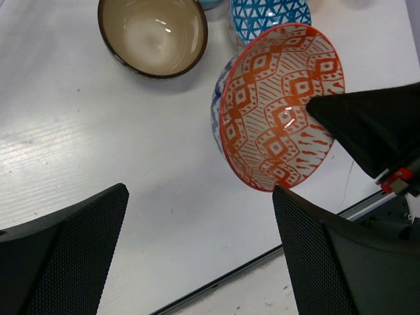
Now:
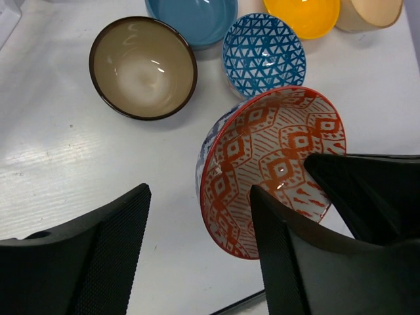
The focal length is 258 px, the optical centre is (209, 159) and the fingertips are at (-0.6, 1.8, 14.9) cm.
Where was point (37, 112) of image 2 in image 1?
[42, 76]
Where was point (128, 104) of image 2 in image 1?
[137, 62]
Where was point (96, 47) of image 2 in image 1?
[104, 1]
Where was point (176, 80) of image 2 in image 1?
[183, 40]
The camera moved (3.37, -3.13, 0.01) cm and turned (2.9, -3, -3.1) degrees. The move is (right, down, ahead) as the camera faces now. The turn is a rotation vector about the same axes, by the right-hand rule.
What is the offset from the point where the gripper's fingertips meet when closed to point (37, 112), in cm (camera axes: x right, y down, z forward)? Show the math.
Same point in image 1: (42, 76)
Lens distortion: small
Without the rotation = (42, 76) rotated by (-2.9, 3, 3.1) degrees = (67, 84)
Shift in x = 67 - 37 = 30 px
Pixels from centre = 67 - 209 = -142 px
Depth = (focal length × move right - pixels from centre × move ahead) / shift = (258 × 3.37 - (-142) × 0.01) / 30 = (869.46 - (-1.42)) / 30 = 870.88 / 30 = 29.0 cm
Right of the camera ≈ -19.5 cm
Down from the camera ≈ -5.3 cm
From the fingertips = (right, down, depth) - fingertips = (-19.5, -5.3, 29.0) - (-0.6, 1.8, 14.9) = (-18.9, -7.1, 14.1) cm
Would closing now pinch that exact spot? no
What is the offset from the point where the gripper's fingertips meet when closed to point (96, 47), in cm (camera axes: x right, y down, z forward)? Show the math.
Same point in image 1: (104, 1)
Lens distortion: small
Without the rotation = (104, 1) rotated by (-2.9, 3, 3.1) degrees = (130, 16)
Shift in x = 130 - 96 = 34 px
Pixels from centre = 130 - 209 = -79 px
Depth = (focal length × move right - pixels from centre × move ahead) / shift = (258 × 3.37 - (-79) × 0.01) / 34 = (869.46 - (-0.79)) / 34 = 870.25 / 34 = 25.6 cm
Right of the camera ≈ -11.4 cm
Down from the camera ≈ -11.2 cm
From the fingertips = (right, down, depth) - fingertips = (-11.4, -11.2, 25.6) - (-0.6, 1.8, 14.9) = (-10.8, -13.0, 10.7) cm
Would closing now pinch that exact spot? no
